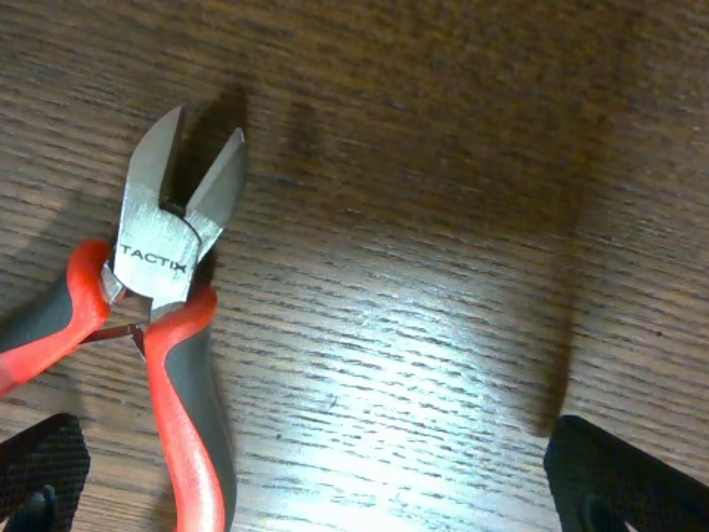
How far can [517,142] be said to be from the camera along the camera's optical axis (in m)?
0.08

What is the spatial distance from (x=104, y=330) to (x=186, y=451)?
0.03 meters

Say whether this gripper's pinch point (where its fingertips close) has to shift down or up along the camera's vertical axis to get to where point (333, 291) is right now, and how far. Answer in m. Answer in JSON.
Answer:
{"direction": "up", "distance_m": 0.030}

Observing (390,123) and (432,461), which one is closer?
(390,123)

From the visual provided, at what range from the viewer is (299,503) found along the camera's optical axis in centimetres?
11.2

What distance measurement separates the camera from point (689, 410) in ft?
0.34

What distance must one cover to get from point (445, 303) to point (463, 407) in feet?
0.08

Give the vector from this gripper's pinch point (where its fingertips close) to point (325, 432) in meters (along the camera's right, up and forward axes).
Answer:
(0.002, -0.001, 0.008)

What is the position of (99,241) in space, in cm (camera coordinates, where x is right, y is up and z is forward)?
(-4.4, 0.4, 7.8)

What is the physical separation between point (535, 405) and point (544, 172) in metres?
0.05

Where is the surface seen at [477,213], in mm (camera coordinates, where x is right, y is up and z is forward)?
(21, 9, 83)

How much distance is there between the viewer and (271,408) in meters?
0.10

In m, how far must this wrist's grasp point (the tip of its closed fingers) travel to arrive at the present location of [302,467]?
0.02

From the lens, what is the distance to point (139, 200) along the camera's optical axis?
69 millimetres

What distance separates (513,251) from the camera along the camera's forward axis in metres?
0.09

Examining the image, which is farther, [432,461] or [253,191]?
[432,461]

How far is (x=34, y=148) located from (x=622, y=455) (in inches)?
4.14

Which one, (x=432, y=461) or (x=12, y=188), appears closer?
(x=12, y=188)

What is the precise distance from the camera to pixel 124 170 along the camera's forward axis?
75mm

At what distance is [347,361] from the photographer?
9.5cm

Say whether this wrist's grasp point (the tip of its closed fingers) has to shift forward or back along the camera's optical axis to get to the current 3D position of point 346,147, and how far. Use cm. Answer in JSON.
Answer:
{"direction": "back", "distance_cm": 1.8}

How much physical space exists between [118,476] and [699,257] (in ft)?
0.41

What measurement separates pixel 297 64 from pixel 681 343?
88 millimetres

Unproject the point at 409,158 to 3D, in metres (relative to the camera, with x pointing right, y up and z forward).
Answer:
(0.009, 0.017, 0.078)

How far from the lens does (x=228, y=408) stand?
98 millimetres
